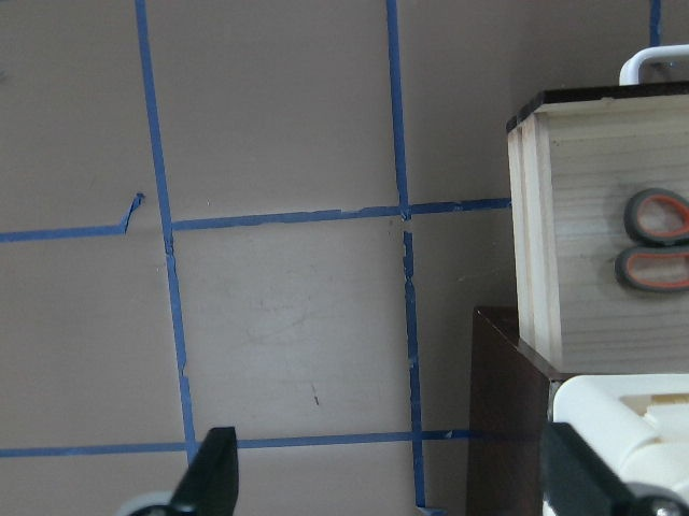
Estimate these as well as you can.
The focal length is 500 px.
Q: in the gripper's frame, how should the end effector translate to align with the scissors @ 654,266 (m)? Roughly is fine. right: 0.22, up: 0.03
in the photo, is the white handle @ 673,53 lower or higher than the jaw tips higher
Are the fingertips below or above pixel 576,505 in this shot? above
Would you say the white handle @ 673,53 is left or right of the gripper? right
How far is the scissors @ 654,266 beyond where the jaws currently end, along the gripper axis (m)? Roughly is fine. 0.23
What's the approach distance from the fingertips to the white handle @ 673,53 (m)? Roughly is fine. 0.28
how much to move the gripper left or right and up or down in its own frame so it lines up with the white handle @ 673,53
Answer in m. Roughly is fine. right: 0.26, up: 0.20
